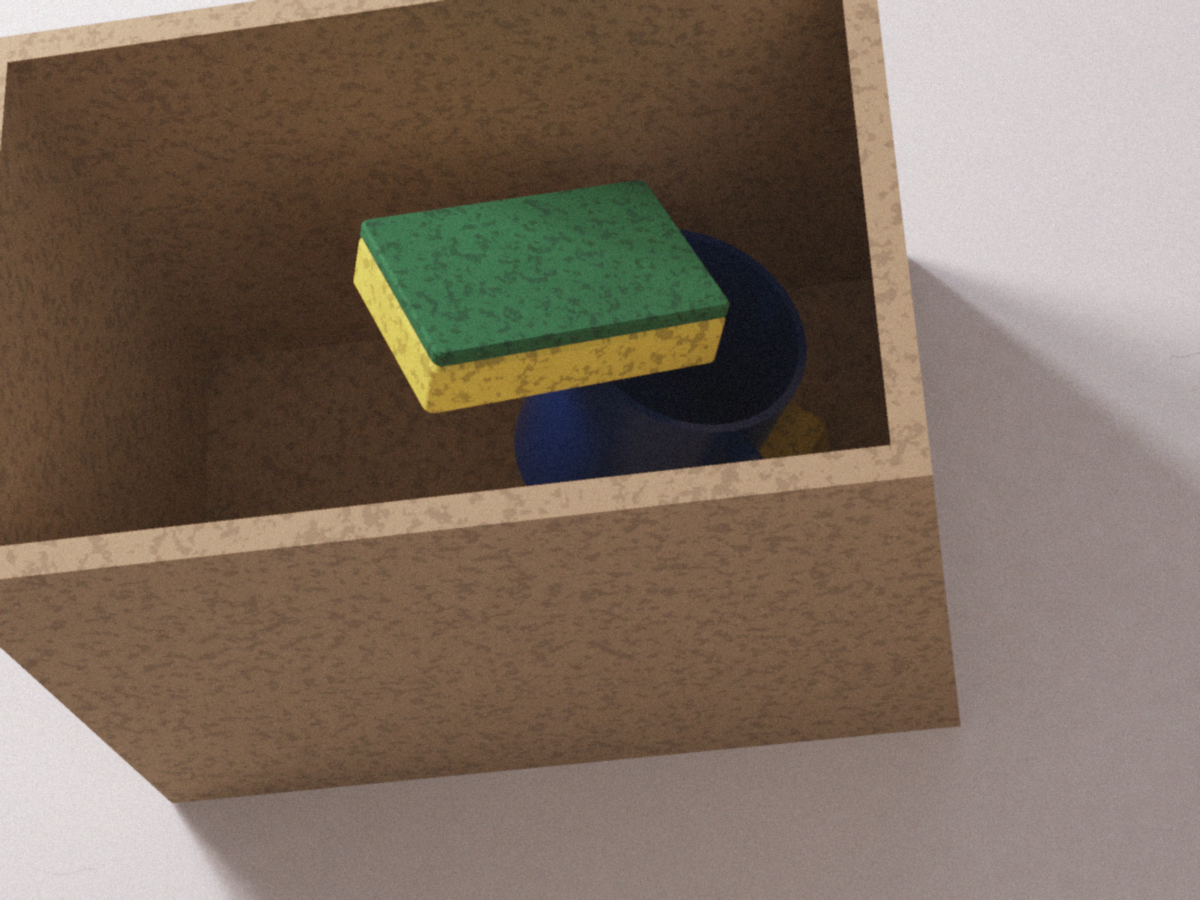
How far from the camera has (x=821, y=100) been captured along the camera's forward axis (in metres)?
0.85

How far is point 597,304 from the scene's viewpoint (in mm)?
764

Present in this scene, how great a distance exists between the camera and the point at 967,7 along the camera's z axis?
3.330 feet

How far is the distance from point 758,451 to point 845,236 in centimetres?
15.1

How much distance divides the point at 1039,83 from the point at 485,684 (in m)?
0.36

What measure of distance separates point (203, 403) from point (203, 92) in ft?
0.62

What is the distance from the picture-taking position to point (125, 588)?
734 mm

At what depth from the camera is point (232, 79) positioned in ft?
2.70

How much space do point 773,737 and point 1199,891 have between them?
6.26 inches

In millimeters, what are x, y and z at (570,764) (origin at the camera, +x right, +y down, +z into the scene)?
(-11, 117, 901)

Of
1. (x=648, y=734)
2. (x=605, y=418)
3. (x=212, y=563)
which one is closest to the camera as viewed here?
(x=212, y=563)

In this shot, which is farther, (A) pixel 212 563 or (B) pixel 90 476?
(B) pixel 90 476

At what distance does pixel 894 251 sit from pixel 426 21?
0.605ft

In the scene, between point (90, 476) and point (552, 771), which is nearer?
point (90, 476)

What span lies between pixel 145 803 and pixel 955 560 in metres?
0.32

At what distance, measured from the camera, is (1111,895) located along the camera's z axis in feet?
2.78

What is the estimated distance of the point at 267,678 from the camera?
2.648 feet

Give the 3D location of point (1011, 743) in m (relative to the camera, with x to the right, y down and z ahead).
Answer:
(0.149, 0.106, 0.876)

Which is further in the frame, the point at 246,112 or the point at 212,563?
the point at 246,112

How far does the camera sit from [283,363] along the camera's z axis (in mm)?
994

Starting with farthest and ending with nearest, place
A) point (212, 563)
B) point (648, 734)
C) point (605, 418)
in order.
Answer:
point (648, 734)
point (605, 418)
point (212, 563)

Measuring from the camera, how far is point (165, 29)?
31.58 inches

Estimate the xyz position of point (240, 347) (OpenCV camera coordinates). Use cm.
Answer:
(-14.8, -4.2, 99.2)
